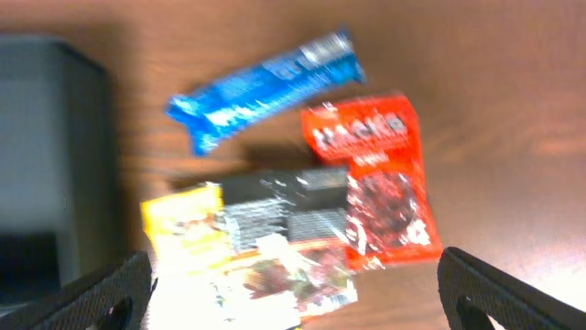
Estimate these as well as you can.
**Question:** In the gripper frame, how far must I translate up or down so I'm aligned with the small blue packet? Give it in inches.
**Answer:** up: 1.0 in

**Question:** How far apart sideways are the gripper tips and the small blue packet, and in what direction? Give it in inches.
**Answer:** left: 0.6 in

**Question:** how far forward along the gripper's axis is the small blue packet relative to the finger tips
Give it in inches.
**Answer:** roughly 7.5 in

